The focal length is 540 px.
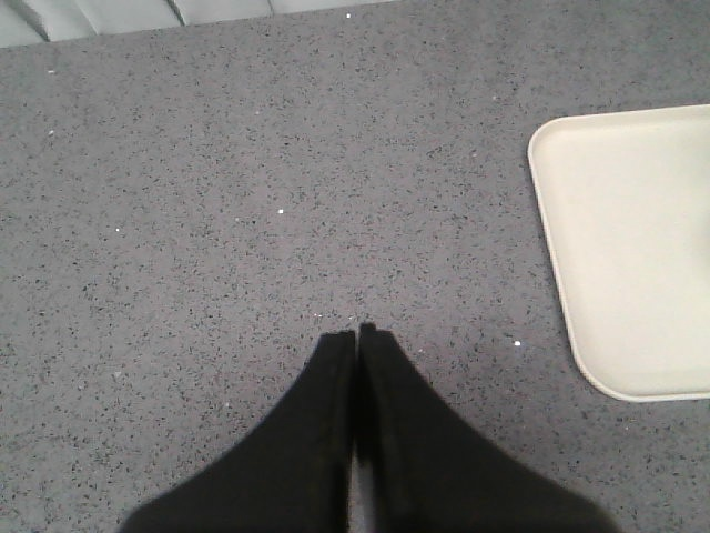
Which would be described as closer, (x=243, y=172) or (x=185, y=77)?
(x=243, y=172)

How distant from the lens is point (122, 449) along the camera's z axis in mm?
360

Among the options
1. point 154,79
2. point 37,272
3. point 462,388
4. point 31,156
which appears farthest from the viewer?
point 154,79

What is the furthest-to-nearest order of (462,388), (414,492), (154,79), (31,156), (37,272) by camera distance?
(154,79) > (31,156) > (37,272) > (462,388) > (414,492)

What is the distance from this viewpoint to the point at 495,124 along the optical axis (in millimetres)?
456

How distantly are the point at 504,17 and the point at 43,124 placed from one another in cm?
43.7

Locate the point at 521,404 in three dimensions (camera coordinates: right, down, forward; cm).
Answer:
(10.6, 10.4, 35.0)

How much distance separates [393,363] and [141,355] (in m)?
0.332

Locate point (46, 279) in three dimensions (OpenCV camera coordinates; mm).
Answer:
(-240, 29, 425)

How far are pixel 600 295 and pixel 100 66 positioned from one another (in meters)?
0.490

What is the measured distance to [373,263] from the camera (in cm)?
40.7

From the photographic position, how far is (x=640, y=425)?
13.30 inches

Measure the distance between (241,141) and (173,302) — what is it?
0.152 m

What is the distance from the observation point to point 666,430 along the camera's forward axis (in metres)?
0.335

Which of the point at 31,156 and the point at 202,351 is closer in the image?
the point at 202,351

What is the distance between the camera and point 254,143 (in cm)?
47.0

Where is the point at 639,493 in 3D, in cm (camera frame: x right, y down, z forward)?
(16.6, 14.7, 32.1)

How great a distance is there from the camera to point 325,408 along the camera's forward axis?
86 mm

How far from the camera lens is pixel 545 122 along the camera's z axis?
0.452m

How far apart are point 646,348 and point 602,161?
0.487ft

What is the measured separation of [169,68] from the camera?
522mm

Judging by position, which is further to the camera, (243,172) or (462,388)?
(243,172)

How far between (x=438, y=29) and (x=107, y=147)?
32.1 centimetres
